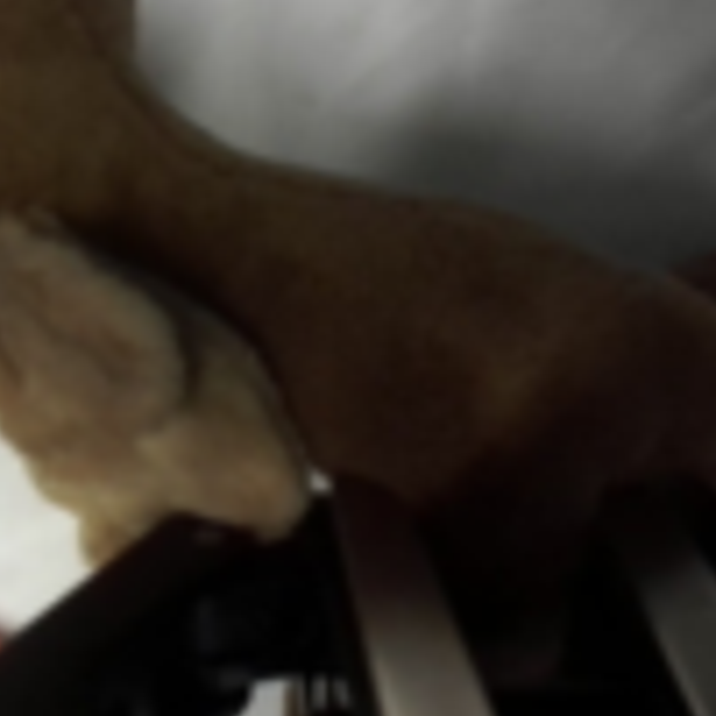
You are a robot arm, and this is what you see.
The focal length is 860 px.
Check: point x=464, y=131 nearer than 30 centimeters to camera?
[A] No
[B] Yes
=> B
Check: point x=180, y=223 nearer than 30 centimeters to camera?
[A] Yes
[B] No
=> A
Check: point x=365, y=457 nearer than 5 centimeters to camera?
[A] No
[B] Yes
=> A
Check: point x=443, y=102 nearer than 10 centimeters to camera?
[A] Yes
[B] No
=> B
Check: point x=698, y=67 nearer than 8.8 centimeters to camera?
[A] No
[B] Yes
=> A
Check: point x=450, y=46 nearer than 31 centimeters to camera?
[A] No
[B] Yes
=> B
